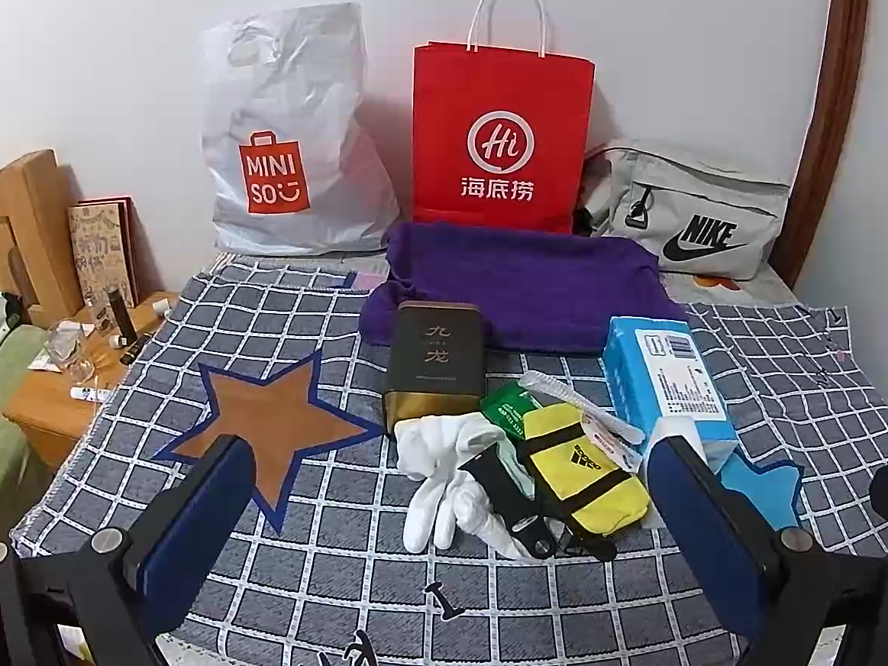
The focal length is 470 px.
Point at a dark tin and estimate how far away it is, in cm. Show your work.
Pixel: (436, 363)
Edges: (387, 369), (485, 373)
Apparent size = sqrt((485 - 387)**2 + (373 - 369)**2) = 98 px
Real size ~ 7.8 cm
Depth = focal length * real size / apparent size = 470 * 7.8 / 98 = 37.4 cm
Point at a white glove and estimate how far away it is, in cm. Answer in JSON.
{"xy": [450, 482], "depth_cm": 31.3}
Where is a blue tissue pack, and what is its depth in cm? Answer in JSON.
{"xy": [667, 379], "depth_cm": 37.9}
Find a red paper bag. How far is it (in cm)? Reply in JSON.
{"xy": [503, 142], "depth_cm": 57.7}
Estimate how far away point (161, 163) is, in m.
0.690
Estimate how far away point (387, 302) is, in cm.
48.0
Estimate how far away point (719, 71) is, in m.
0.611
